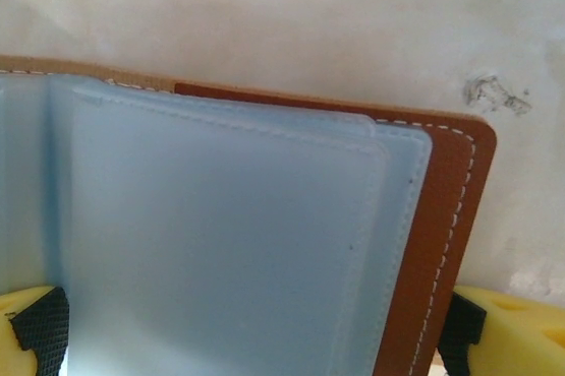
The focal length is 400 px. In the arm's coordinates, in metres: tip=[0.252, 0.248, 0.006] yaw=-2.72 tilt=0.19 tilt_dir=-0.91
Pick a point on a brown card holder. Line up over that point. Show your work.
Brown card holder: at (463, 138)
Where the gripper would land: (252, 304)
Offset right in the image ≈ 0.036 m
Offset up in the image ≈ 0.043 m
Image right, in the arm's axes = (cos(yaw), sin(yaw)) = (cos(-2.72), sin(-2.72)) = (-0.912, -0.409)
Image up, in the arm's axes = (-sin(yaw), cos(yaw)) = (0.409, -0.912)
Move = offset right × image right + offset up × image up = 0.036 × (-0.912, -0.409) + 0.043 × (0.409, -0.912) = (-0.015, -0.054) m
New position = tip + move = (0.252, 0.248) + (-0.015, -0.054) = (0.237, 0.194) m
Length of the move = √((-0.015)² + (-0.054)²) = 0.056 m
Lined up already (within 0.02 m)? 0.056 ≥ 0.02, so no
